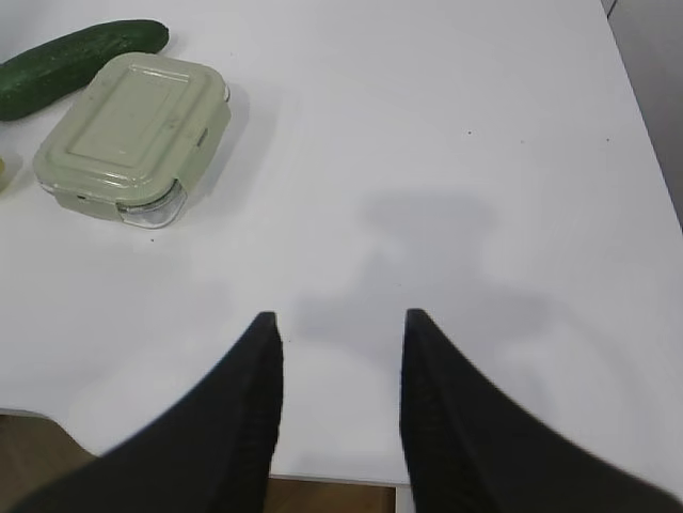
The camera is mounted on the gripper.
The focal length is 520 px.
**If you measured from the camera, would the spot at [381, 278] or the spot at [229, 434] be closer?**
spot at [229, 434]

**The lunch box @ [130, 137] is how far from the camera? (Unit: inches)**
14.5

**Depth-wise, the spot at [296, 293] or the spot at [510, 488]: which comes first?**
spot at [510, 488]

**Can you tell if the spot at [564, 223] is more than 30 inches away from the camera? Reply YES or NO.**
NO

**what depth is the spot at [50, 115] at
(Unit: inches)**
17.9

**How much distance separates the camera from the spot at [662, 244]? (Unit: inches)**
16.2

